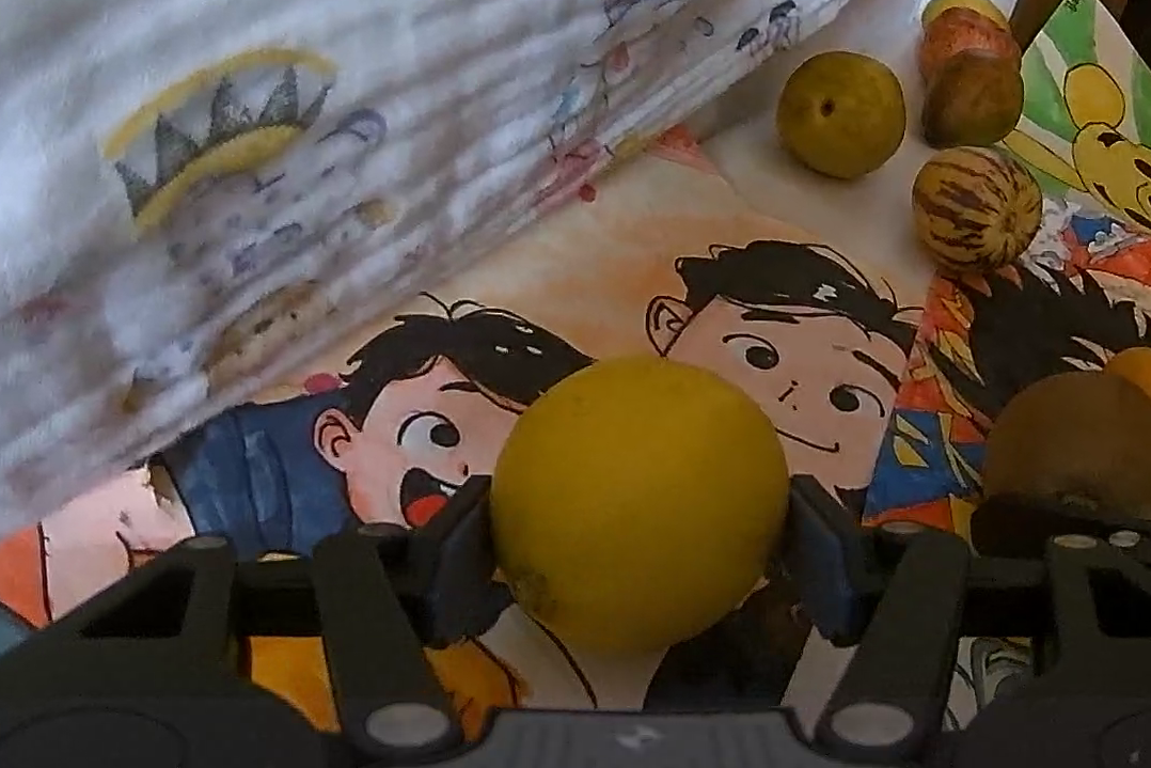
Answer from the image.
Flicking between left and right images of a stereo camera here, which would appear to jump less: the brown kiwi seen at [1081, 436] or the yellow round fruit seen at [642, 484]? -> The brown kiwi
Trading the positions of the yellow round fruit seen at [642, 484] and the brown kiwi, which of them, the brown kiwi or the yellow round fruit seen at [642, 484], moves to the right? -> The yellow round fruit
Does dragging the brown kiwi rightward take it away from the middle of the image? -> Yes
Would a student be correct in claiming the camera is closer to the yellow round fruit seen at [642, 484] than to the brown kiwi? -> Yes
